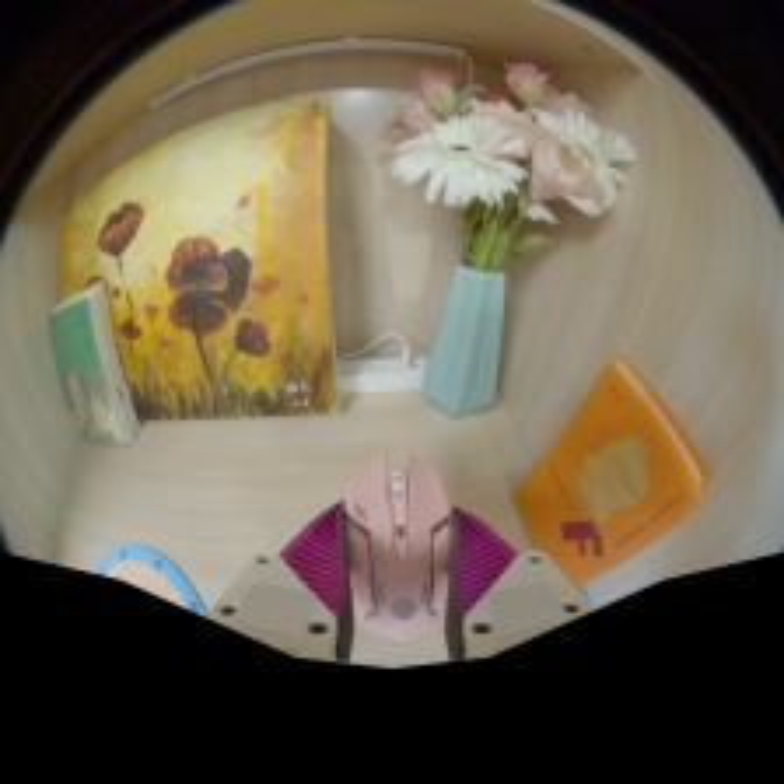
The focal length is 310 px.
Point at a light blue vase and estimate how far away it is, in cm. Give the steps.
Pixel: (460, 372)
Edges: (435, 340), (498, 347)
Size in pixels = √((498 − 435)² + (347 − 340)²) = 63 px
Actual size ≈ 7.0 cm
Distance from the camera = focal length × actual size / size in pixels = 310 × 7.0 / 63 = 34.4 cm
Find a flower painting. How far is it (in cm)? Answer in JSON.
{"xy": [208, 246], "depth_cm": 26.3}
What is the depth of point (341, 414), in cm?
39.9
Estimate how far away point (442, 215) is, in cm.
35.0
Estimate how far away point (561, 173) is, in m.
0.158
